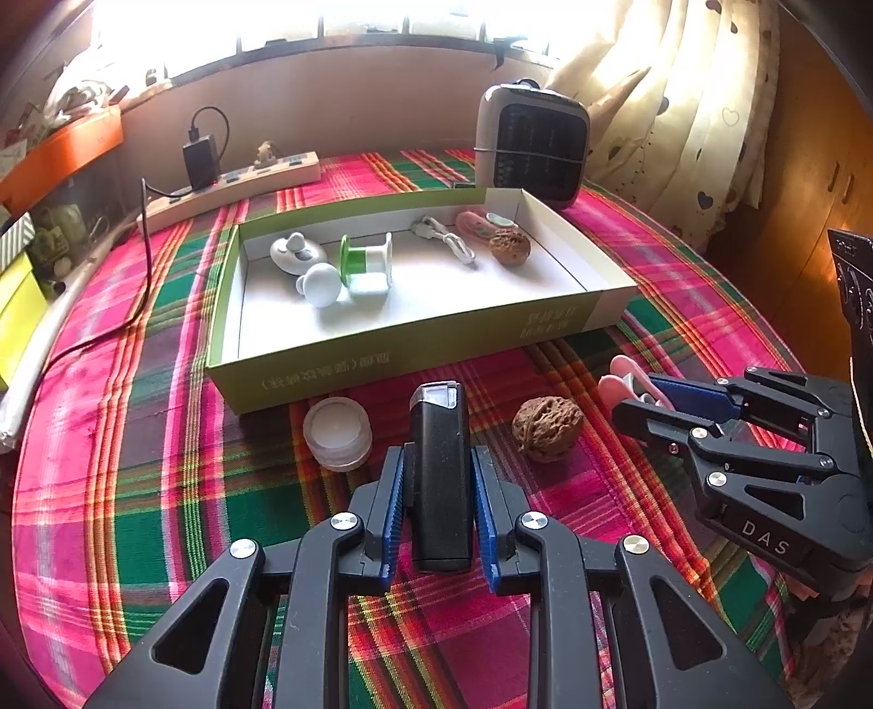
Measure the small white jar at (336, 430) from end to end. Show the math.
Real size ≈ 3.1 cm
Endpoints: (328, 398), (348, 471)
Size in pixels = √((348 − 328)² + (471 − 398)²) = 76 px
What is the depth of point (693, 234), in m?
0.661
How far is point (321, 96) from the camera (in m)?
0.382
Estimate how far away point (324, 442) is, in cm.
12.0
